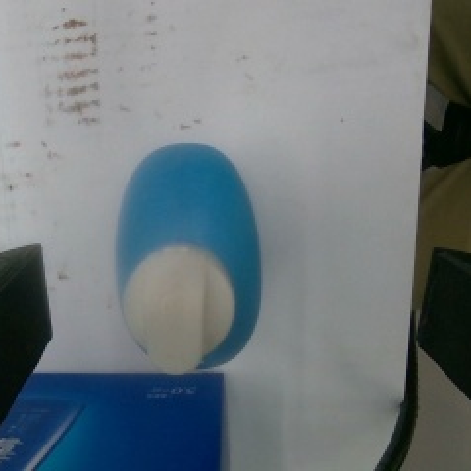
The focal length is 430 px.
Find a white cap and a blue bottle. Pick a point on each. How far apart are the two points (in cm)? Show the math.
White cap: at (179, 291), depth ≈ 11.9 cm
Blue bottle: at (185, 244), depth ≈ 13.4 cm
Difference across the image ≈ 1.3 cm
Depth difference = 13.4 - 11.9 = 1.5 cm
Total distance = sqrt(difference across the image^2 + depth difference^2) = sqrt(1.3^2 + 1.5^2) = 2.0 cm
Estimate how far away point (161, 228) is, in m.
0.141
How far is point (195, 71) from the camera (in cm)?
29.2
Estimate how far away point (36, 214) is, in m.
0.319
